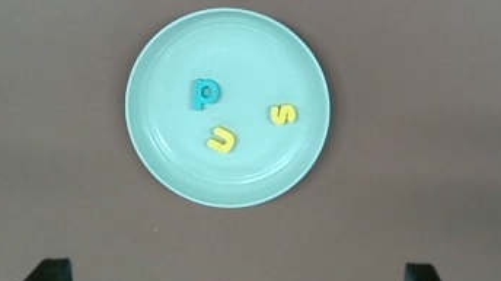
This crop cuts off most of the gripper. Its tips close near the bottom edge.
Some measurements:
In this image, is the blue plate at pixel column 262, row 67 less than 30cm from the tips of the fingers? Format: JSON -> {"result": false}
